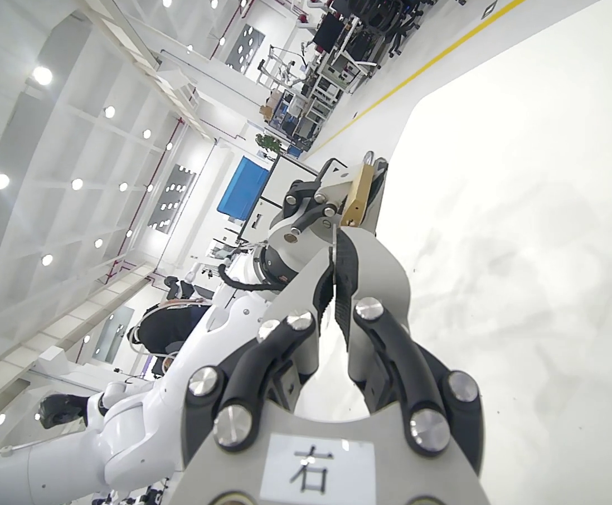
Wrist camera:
i need the depth for the small brass padlock seen at 360,198
[millimeters]
Answer: 158 mm
Distance between the small brass padlock seen at 360,198 and the point at 568,163 please
[millimeters]
Answer: 200 mm
The point at 568,163 or the point at 103,309: which one is farther away from the camera?
Answer: The point at 103,309
What's the distance from my viewpoint to the point at 421,397, in millimeters?
Answer: 63 mm
What's the depth to the point at 239,331, in millimeters?
Answer: 315 mm
What's the distance to the point at 67,64 from the camera position, in millimeters?
Answer: 2995 mm
Tell me the distance from the viewpoint to the point at 158,78. [millimeters]
Answer: 4074 mm
Give me the depth of the point at 402,311. [millimeters]
Answer: 90 mm
